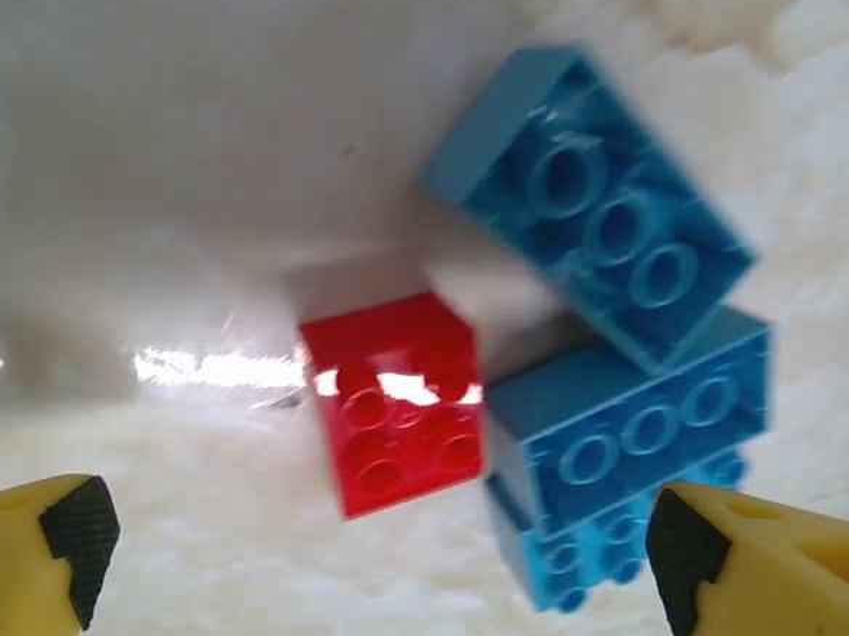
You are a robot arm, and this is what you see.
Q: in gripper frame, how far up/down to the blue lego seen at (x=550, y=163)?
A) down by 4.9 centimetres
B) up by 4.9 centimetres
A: B
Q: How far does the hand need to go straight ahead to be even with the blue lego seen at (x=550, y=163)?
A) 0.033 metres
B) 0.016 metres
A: A
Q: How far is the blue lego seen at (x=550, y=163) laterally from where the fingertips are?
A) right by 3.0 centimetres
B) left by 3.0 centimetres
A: A
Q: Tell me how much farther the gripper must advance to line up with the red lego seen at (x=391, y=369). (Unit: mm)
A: 20 millimetres
